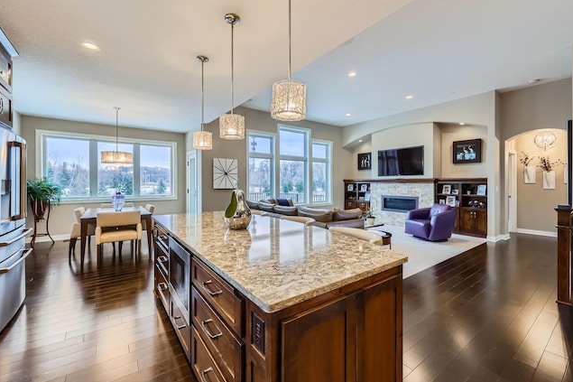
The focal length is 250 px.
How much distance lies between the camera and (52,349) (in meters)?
2.00

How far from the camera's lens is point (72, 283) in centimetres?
325

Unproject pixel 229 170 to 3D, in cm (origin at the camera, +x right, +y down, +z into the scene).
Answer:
(-153, -56, 684)

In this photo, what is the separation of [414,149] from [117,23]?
723 centimetres

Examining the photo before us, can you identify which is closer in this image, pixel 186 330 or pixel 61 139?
pixel 186 330

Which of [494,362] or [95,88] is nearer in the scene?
[494,362]

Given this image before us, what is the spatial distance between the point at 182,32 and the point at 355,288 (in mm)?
2685

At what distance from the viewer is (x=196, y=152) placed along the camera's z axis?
661cm

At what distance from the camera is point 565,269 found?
8.92ft

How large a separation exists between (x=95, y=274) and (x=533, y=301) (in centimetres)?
543

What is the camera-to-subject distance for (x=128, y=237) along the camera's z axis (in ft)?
13.4

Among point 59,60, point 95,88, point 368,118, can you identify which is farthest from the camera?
point 368,118

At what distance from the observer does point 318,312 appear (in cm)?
97

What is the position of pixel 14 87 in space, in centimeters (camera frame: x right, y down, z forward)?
(-407, -156, 382)

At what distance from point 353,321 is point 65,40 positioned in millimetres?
3546

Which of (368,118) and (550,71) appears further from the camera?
(368,118)

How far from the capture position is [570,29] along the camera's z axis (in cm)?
341

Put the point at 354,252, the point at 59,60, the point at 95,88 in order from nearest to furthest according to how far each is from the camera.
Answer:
the point at 354,252, the point at 59,60, the point at 95,88

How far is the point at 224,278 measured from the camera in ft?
3.81

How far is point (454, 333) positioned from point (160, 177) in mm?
7259

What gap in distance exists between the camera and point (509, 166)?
654cm

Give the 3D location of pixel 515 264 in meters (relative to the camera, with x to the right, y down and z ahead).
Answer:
(3.69, 1.17, 4.08)

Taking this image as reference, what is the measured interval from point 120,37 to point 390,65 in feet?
13.1
